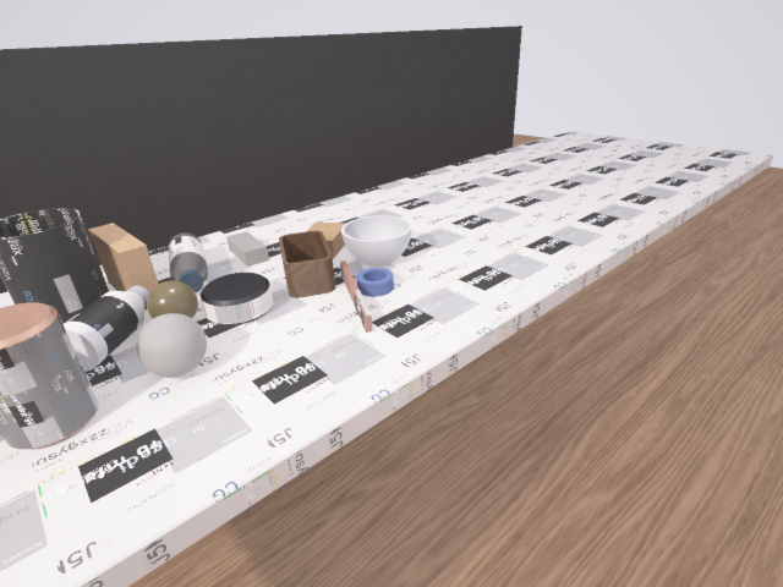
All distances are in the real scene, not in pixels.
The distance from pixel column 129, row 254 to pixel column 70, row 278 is 3 inches.
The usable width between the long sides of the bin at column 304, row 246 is 2 inches.
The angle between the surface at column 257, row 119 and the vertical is 0 deg.
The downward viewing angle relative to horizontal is 29 deg.
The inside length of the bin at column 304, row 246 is 4 inches.
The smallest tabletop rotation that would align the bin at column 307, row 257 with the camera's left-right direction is 74 deg.
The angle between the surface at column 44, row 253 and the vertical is 0 deg.
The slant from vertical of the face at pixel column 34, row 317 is 89 deg.
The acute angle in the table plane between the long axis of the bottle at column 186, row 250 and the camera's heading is 23 deg.
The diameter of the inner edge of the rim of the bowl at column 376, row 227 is 4 inches.
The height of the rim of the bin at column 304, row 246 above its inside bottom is 2 inches.
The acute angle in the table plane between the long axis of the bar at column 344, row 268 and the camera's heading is 14 deg.
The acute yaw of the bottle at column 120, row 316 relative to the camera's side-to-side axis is 82 deg.
